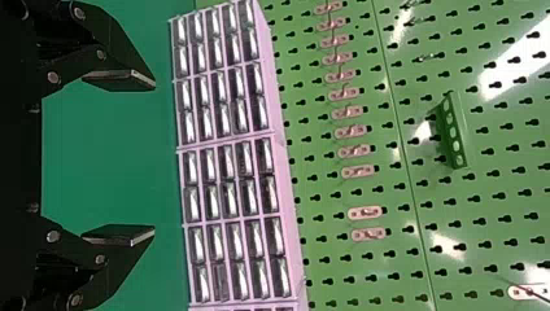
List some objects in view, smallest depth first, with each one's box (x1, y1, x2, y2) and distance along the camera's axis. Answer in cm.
1. green tool holder: [415, 91, 468, 168]; 62.6 cm
2. green pegboard: [262, 0, 550, 311]; 65.1 cm

